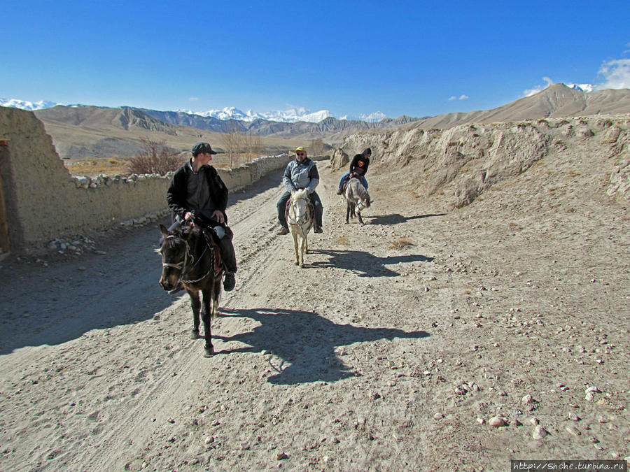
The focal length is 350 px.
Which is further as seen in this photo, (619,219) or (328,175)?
(328,175)

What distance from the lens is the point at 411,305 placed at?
555cm

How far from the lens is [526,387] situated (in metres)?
3.35

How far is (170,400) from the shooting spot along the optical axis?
3.62m

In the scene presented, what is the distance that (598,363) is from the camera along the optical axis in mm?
3535

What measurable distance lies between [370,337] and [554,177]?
8.84 meters

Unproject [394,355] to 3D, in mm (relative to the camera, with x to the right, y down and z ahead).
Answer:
(960, 1446, 4188)

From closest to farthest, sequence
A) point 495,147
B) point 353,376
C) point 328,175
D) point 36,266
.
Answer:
point 353,376, point 36,266, point 495,147, point 328,175

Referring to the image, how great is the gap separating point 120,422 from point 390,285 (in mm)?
4593

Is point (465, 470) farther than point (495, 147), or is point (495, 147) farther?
point (495, 147)

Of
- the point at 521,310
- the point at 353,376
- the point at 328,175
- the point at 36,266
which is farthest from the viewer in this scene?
the point at 328,175

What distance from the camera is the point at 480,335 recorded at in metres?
4.43

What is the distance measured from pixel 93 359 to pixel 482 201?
10.9 metres

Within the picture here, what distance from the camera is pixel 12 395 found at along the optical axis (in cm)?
363

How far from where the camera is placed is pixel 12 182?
24.0ft

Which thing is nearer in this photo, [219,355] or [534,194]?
[219,355]

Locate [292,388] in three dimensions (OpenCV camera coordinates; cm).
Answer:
(-24, 164, 372)

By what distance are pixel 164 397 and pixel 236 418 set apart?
35.2 inches

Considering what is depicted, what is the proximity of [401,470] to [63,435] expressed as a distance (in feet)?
9.85

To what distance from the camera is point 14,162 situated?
7379mm

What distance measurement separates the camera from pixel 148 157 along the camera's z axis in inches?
866

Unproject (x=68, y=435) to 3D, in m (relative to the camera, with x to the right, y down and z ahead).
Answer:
(-2.24, 1.82, 3.16)

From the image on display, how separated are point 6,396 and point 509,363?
5.33m
